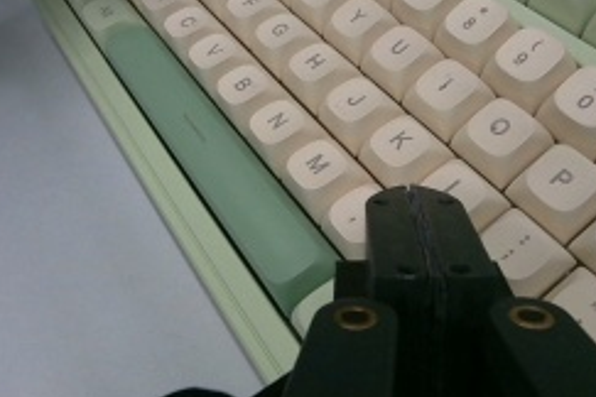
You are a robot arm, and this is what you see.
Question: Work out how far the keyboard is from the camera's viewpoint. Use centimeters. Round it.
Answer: 15 cm.

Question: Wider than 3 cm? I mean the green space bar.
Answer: No.

